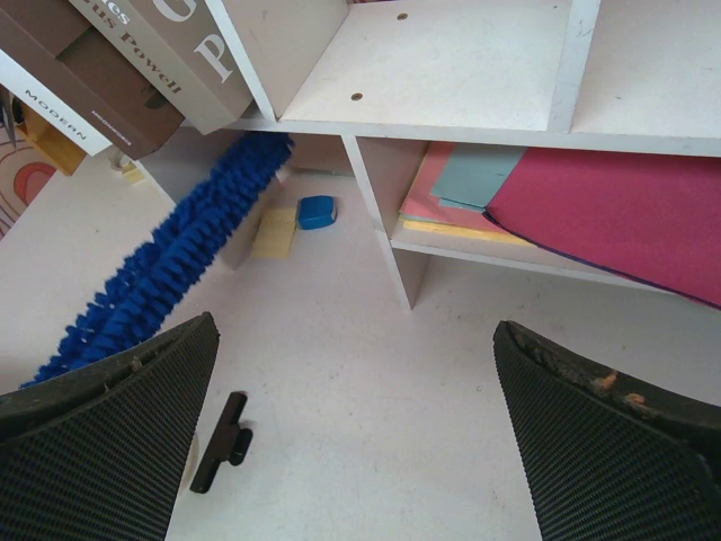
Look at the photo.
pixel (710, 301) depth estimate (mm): 282
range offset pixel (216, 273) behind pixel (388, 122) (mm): 313
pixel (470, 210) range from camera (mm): 365
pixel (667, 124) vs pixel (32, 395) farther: pixel (667, 124)
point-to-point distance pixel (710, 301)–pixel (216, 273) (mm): 514
